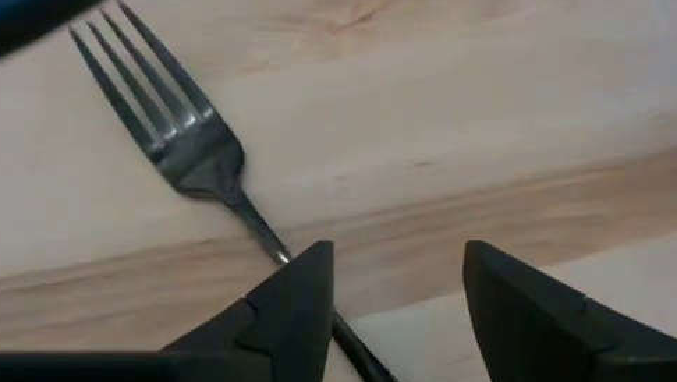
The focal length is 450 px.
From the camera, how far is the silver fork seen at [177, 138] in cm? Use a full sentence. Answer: Along the camera's viewing axis, the silver fork seen at [177, 138] is 14.7 cm out.
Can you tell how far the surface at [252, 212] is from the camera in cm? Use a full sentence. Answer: The z-distance from the camera to the surface at [252, 212] is 13.7 cm.
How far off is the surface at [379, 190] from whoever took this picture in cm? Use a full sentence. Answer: In camera coordinates, the surface at [379, 190] has a depth of 14.4 cm.
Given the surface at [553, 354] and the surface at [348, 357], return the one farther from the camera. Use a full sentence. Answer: Between the surface at [553, 354] and the surface at [348, 357], the object deeper in the scene is the surface at [348, 357].
